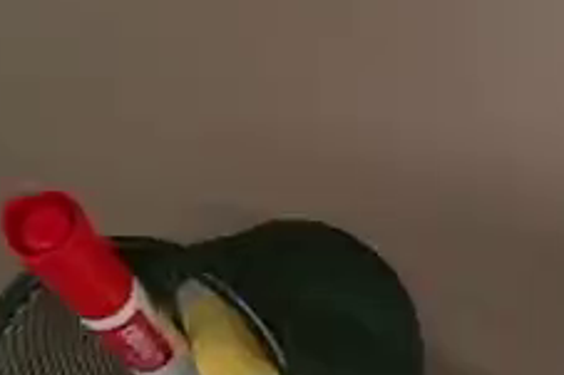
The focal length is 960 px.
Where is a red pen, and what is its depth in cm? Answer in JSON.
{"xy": [53, 234], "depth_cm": 18.0}
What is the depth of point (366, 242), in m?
0.295
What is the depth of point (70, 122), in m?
0.321
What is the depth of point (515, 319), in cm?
28.4
